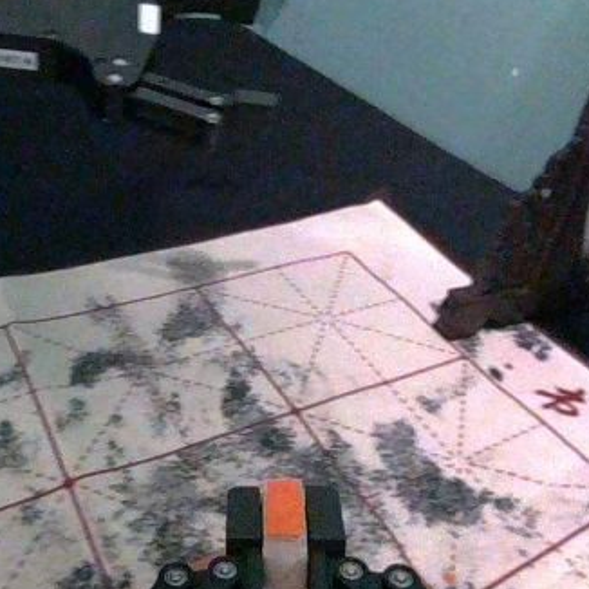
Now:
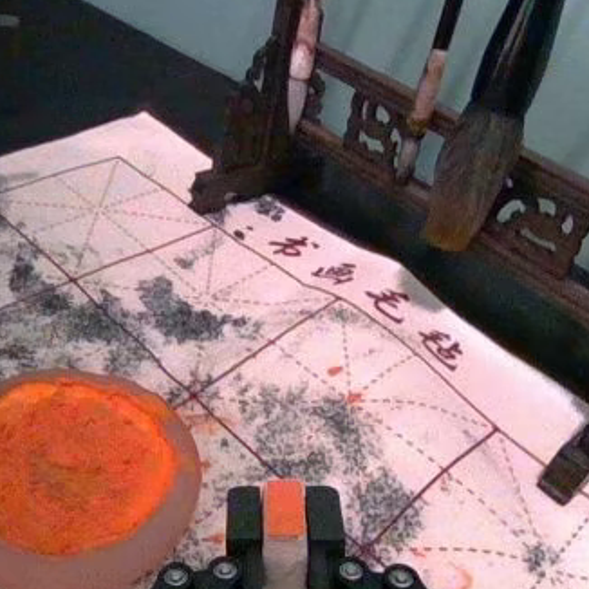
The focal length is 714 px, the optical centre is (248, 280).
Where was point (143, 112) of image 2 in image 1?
[377, 201]
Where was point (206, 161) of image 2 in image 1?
[452, 270]
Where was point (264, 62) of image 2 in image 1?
[560, 167]
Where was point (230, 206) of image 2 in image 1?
[482, 333]
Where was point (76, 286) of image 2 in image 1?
[299, 420]
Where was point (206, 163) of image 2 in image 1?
[455, 274]
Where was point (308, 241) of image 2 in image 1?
[585, 395]
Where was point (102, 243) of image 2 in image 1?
[329, 363]
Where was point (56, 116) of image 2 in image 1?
[280, 196]
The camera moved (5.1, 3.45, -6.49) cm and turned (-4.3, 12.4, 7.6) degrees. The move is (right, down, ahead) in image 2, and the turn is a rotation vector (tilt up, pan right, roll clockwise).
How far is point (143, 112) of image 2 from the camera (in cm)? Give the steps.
Match in image 1: (377, 201)
Lens distortion: small
Corrected for the turn = (377, 201) rotated by (4.3, -12.4, -7.6) degrees = (207, 141)
Shift in x = 207 - 143 = 64 px
Pixels from centre = 207 - 248 = -41 px
Depth = (focal length × move right - pixels from centre × move ahead) / shift = (714 × 5.1 - (-41) × (-6.49)) / 64 = (3641.4 - 266.09) / 64 = 3375.31 / 64 = 52.7 cm
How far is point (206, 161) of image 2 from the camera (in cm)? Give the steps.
Match in image 1: (452, 270)
Lens distortion: small
Corrected for the turn = (452, 270) rotated by (4.3, -12.4, -7.6) degrees = (287, 201)
Shift in x = 287 - 206 = 81 px
Pixels from centre = 287 - 248 = 39 px
Depth = (focal length × move right - pixels from centre × move ahead) / shift = (714 × 5.1 - 39 × (-6.49)) / 81 = (3641.4 - (-253.11)) / 81 = 3894.51 / 81 = 48.1 cm
